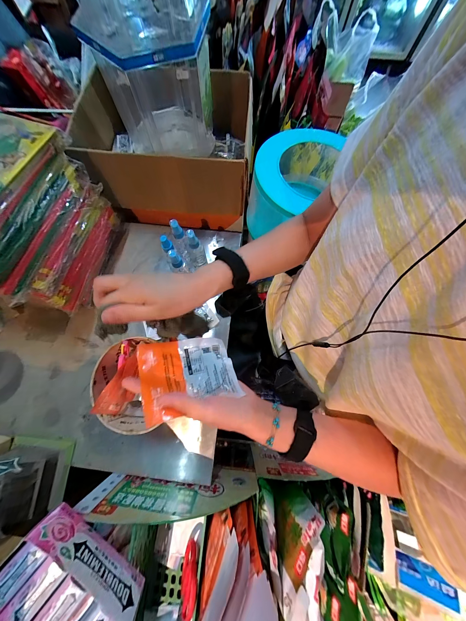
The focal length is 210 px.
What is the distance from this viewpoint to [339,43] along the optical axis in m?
1.227

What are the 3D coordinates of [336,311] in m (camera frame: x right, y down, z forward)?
(0.119, 0.002, 0.239)

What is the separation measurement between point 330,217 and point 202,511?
500mm

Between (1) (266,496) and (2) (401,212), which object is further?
(1) (266,496)

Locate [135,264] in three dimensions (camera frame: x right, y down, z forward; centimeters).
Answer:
(-25.5, -12.1, 54.8)

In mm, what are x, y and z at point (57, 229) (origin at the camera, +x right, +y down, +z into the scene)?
(-339, -157, 402)

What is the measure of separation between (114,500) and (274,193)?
0.762 m

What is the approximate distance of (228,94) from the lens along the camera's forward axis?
1.611ft

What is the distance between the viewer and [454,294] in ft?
0.430

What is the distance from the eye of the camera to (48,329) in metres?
0.510

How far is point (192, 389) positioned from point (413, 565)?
68.5 centimetres

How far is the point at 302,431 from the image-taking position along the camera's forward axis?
249 mm

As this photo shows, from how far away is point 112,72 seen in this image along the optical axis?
14.36 inches

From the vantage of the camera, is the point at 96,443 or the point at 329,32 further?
the point at 329,32

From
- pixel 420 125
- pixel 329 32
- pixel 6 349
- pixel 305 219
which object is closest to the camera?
pixel 420 125

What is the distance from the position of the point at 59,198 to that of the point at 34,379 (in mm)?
397

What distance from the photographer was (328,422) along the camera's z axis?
27.4 centimetres

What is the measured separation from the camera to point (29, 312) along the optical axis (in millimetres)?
526

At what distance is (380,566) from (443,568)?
453 millimetres

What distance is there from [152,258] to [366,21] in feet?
6.138

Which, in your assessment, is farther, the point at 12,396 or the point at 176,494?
the point at 12,396

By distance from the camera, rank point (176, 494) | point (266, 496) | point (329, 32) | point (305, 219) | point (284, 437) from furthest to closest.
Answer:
1. point (329, 32)
2. point (266, 496)
3. point (176, 494)
4. point (305, 219)
5. point (284, 437)

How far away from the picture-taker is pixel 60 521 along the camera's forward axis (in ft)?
0.912
